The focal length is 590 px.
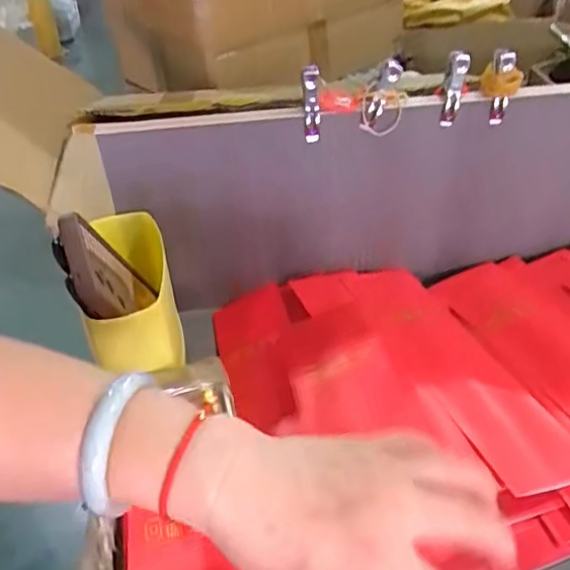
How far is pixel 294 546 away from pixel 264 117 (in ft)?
1.202

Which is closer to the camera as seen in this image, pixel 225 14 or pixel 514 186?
pixel 514 186

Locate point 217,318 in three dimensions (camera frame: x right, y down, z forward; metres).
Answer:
(-0.070, 0.034, 0.608)

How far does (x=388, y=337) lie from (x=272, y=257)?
0.192m

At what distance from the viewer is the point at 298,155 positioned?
1.765ft

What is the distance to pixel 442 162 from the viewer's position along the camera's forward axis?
0.546 meters

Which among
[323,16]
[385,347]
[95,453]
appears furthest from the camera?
[323,16]

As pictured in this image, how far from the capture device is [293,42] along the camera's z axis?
0.964 meters

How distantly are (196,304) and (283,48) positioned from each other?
20.29 inches

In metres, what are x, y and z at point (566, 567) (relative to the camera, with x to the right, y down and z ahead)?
(0.184, 0.185, 0.381)

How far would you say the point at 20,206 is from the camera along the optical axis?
7.010ft

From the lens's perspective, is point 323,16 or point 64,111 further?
point 64,111

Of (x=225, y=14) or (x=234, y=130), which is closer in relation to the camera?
(x=234, y=130)

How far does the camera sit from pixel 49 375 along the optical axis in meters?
0.276

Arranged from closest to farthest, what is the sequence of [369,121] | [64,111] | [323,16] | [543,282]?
1. [369,121]
2. [543,282]
3. [323,16]
4. [64,111]

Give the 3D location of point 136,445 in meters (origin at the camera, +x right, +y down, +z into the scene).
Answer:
(-0.069, 0.075, 0.273)

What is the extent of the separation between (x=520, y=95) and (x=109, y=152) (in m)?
0.361

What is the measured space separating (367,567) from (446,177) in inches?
15.60

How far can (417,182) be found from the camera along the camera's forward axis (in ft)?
1.836

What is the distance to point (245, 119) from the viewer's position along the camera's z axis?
1.686 ft

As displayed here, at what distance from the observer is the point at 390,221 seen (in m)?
0.590

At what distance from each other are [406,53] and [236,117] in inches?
58.62

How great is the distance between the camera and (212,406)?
278mm
